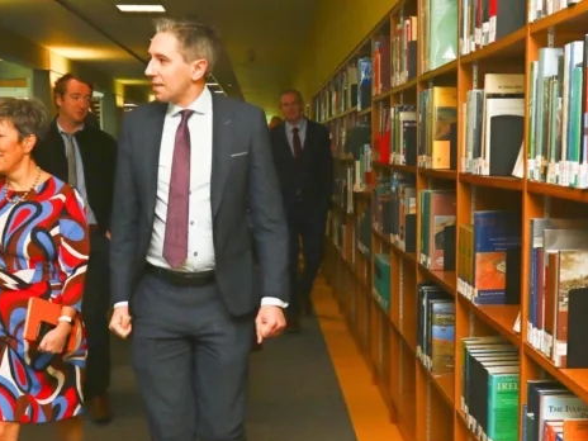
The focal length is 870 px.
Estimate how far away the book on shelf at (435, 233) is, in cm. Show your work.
Endpoints: (437, 189), (437, 270)
True span ≈ 31.0 cm
Span in pixels = 270 - 189 = 81 px
Depth = focal length * true span / span in pixels = 870 * 31.0 / 81 = 333.0 cm
